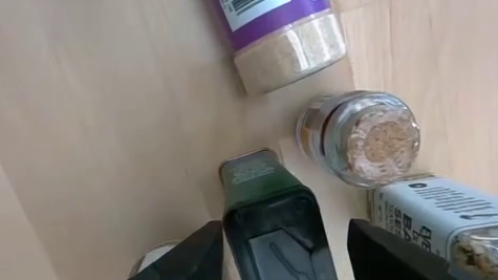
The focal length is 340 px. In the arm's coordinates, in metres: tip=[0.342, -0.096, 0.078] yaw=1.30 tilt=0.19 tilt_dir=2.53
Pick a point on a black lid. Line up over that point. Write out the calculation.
Black lid: at (283, 265)
Spot straight below the gripper: (283, 237)
Offset right in the picture ~ 0.001 m
Offset up in the picture ~ -0.010 m
Picture right, in the arm's axes = (cos(yaw), sin(yaw)) = (cos(1.30), sin(1.30)) = (0.267, 0.964)
Picture up, in the arm's axes = (-sin(yaw), cos(yaw)) = (-0.964, 0.267)
Move = offset right * picture right + offset up * picture up = 0.001 * (0.267, 0.964) + (-0.010) * (-0.964, 0.267) = (0.010, -0.002) m
New position = tip + move = (0.342, -0.096) + (0.010, -0.002) = (0.352, -0.098) m
Distance to move = sqrt(0.010**2 + (-0.002)**2) = 0.010 m
Lined up before the move (within 0.02 m)? 0.010 < 0.02, so yes
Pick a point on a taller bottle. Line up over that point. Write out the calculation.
Taller bottle: at (462, 228)
Spot straight below the gripper: (283, 237)
Offset right in the picture ~ 0.069 m
Offset up in the picture ~ -0.003 m
Picture right, in the arm's axes = (cos(yaw), sin(yaw)) = (cos(1.30), sin(1.30)) = (0.267, 0.964)
Picture up, in the arm's axes = (-sin(yaw), cos(yaw)) = (-0.964, 0.267)
Move = offset right * picture right + offset up * picture up = 0.069 * (0.267, 0.964) + (-0.003) * (-0.964, 0.267) = (0.021, 0.066) m
New position = tip + move = (0.342, -0.096) + (0.021, 0.066) = (0.363, -0.030) m
Distance to move = sqrt(0.021**2 + 0.066**2) = 0.069 m
Lined up before the move (within 0.02 m)? 0.069 >= 0.02, so no
